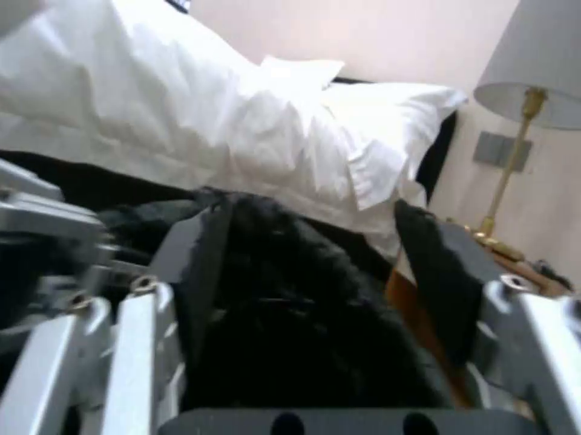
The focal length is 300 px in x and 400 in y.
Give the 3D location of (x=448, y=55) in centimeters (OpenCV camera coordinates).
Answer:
(71.5, -55.8, 135.0)

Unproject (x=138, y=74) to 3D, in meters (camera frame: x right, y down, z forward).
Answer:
(-0.248, -0.173, 0.474)

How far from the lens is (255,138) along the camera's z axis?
632mm

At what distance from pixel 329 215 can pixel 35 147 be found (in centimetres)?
63.3

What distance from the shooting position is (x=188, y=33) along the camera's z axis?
543 millimetres

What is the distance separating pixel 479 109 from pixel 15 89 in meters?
1.418

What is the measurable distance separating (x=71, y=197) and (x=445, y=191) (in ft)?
4.239

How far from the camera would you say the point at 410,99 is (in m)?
1.222

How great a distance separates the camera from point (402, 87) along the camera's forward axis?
130.0 centimetres

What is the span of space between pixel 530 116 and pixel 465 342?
1.101 meters

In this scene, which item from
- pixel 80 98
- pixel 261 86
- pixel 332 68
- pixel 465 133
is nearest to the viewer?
pixel 80 98

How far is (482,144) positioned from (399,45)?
62.7cm

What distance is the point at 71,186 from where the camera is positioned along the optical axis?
19.58 inches

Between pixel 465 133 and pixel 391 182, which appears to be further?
pixel 465 133

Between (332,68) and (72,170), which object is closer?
(72,170)

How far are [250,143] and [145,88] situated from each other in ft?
0.699

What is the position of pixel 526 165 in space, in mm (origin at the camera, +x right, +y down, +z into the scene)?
(862, -141, 1082)

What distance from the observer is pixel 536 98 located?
2.796 ft

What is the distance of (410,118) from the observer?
118.6 centimetres

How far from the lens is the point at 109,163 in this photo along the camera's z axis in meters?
0.492

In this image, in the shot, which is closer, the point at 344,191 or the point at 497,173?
the point at 344,191

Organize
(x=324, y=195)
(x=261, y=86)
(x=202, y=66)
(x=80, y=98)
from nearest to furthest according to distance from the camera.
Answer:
(x=80, y=98) → (x=202, y=66) → (x=261, y=86) → (x=324, y=195)

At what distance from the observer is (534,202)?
1.050 meters
